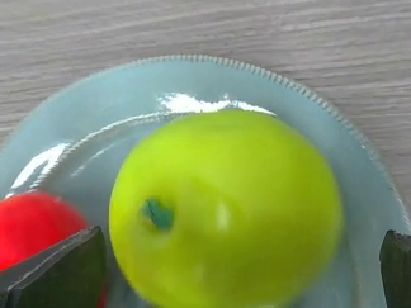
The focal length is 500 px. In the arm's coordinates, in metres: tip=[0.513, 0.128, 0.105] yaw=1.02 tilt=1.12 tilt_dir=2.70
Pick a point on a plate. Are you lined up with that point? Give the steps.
Plate: at (378, 202)
Going straight down, the gripper lands at: (243, 247)
Offset right in the image ≈ 0.042 m
Offset up in the image ≈ 0.023 m
Image right, in the arm's axes = (cos(yaw), sin(yaw)) = (cos(1.02), sin(1.02)) = (0.523, 0.852)
Image up, in the arm's axes = (-sin(yaw), cos(yaw)) = (-0.852, 0.523)
Move = offset right * image right + offset up * image up = 0.042 * (0.523, 0.852) + 0.023 * (-0.852, 0.523) = (0.002, 0.048) m
Goal = tip + move = (0.513, 0.128) + (0.002, 0.048) = (0.515, 0.176) m
Distance to move = sqrt(0.002^2 + 0.048^2) = 0.048 m
Lined up (within 0.02 m)? 0.048 >= 0.02, so no
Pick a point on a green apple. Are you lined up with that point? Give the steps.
Green apple: at (226, 214)
Going straight down, the gripper lands at: (243, 247)
Offset right in the image ≈ -0.004 m
Offset up in the image ≈ 0.009 m
Image right, in the arm's axes = (cos(yaw), sin(yaw)) = (cos(1.02), sin(1.02)) = (0.523, 0.852)
Image up, in the arm's axes = (-sin(yaw), cos(yaw)) = (-0.852, 0.523)
Move = offset right * image right + offset up * image up = -0.004 * (0.523, 0.852) + 0.009 * (-0.852, 0.523) = (-0.010, 0.001) m
Goal = tip + move = (0.513, 0.128) + (-0.010, 0.001) = (0.503, 0.129) m
Distance to move = sqrt((-0.010)^2 + 0.001^2) = 0.010 m
Lined up (within 0.02 m)? 0.010 < 0.02, so yes
